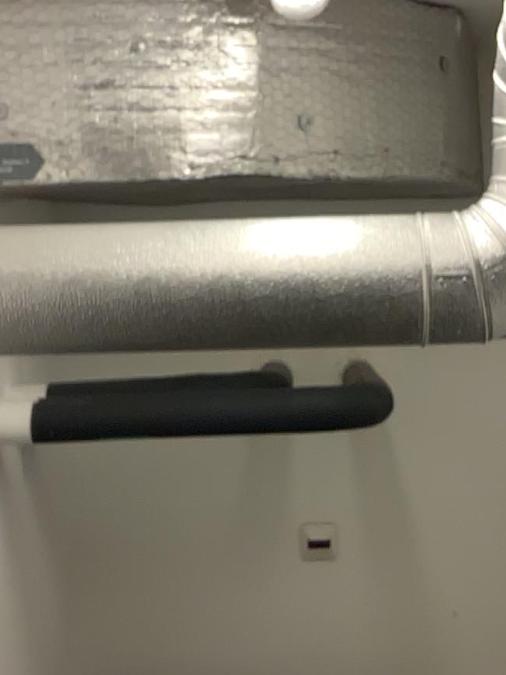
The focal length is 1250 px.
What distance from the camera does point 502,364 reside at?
293cm

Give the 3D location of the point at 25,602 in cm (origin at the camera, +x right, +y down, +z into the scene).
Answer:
(-47, 55, 260)

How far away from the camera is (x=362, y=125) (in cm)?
225

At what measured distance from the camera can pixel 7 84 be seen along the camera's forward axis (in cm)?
212

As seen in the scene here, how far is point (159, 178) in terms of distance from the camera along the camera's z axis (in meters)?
2.13

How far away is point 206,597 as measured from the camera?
3.00 m

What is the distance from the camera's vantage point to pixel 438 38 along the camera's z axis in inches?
92.6

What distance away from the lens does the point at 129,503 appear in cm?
297

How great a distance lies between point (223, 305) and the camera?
1.34 meters

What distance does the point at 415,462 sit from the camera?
298 centimetres
